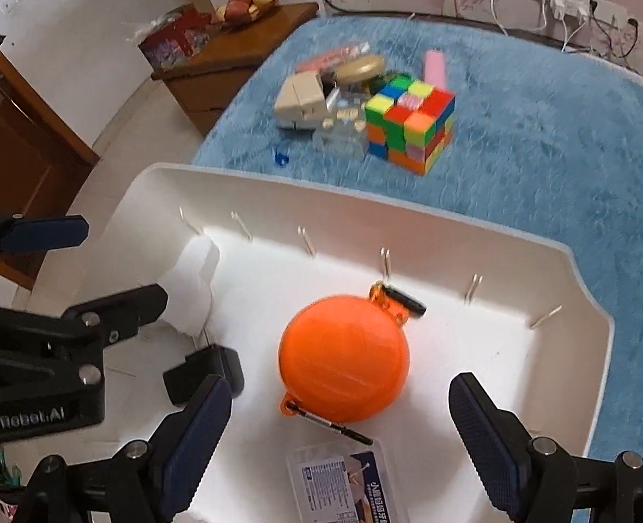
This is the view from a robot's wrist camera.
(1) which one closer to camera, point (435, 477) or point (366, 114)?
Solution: point (435, 477)
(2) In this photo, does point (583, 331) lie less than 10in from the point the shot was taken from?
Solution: Yes
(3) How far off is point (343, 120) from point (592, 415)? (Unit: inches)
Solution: 10.8
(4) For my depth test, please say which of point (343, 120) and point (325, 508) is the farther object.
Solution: point (343, 120)
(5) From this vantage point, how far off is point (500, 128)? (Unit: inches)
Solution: 10.5
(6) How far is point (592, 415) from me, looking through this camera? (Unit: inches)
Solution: 3.7
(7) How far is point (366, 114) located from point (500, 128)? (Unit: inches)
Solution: 5.3
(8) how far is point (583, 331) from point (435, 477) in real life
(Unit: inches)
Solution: 4.9
